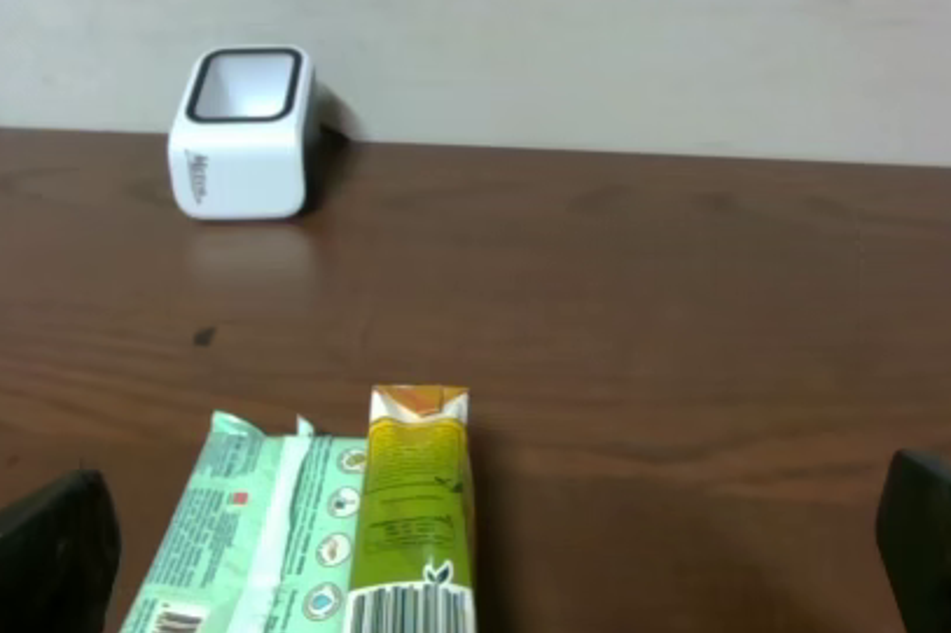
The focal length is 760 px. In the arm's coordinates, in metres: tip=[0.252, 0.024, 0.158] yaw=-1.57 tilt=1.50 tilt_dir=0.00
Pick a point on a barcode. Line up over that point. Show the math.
Barcode: pixel (405, 615)
Going straight down, the gripper lands: below the picture
Error right in the picture ≈ -0.024 m
Error up in the picture ≈ 0.064 m
Picture right, in the arm's axes = (cos(yaw), sin(yaw)) = (cos(-1.57), sin(-1.57)) = (0.001, -1.000)
Picture up, in the arm's axes = (-sin(yaw), cos(yaw)) = (1.000, 0.001)
Move = error right · picture right + error up · picture up = -0.024 · (0.001, -1.000) + 0.064 · (1.000, 0.001) = (0.064, 0.024) m
Goal = tip + move = (0.252, 0.024) + (0.064, 0.024) = (0.316, 0.048) m
Distance to move = √(0.064² + 0.024²) = 0.068 m
Lined up before moving (within 0.02 m)? 0.068 ≥ 0.02, so no
